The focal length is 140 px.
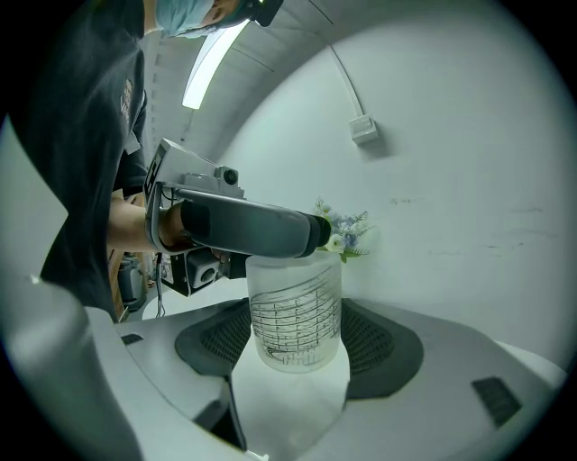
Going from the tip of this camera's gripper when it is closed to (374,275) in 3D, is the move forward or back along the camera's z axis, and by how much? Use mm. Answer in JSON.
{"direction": "forward", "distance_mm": 277}

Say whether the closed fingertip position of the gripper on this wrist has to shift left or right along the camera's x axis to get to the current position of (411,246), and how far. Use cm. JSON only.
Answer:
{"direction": "right", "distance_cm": 35.0}

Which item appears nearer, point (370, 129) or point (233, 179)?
point (233, 179)

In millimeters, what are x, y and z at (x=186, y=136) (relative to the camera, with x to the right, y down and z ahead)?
(-1716, -1532, 1646)

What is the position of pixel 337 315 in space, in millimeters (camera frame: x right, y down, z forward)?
(32, 58, 80)

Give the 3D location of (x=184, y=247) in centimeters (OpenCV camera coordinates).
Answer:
(-9.6, 1.6, 10.4)

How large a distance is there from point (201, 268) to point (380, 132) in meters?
0.59

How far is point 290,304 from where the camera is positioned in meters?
0.07

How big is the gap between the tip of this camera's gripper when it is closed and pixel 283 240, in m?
0.06

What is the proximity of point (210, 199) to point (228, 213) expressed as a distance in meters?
0.02

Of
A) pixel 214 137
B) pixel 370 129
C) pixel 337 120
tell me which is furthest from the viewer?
pixel 214 137

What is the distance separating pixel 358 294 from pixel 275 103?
1329 mm

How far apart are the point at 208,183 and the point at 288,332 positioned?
0.452ft

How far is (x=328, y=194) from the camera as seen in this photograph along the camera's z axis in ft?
1.71

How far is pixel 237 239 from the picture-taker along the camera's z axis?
0.07m

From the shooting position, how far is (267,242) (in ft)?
0.21

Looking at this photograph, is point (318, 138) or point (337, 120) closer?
point (337, 120)

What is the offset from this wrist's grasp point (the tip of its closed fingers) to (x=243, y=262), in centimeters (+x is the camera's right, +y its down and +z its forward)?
(-4.4, -1.7, 3.6)

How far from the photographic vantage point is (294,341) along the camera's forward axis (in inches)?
2.77

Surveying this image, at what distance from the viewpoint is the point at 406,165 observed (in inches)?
12.28

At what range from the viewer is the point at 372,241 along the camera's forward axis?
395mm

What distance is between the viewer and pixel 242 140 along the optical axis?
122.2cm

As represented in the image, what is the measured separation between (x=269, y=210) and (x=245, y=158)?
1313mm

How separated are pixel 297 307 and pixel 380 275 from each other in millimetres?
421

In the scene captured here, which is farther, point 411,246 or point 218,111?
point 218,111

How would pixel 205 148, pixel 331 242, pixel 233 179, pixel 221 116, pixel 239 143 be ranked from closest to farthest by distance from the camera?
pixel 233 179
pixel 331 242
pixel 239 143
pixel 221 116
pixel 205 148

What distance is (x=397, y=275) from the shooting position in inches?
13.10
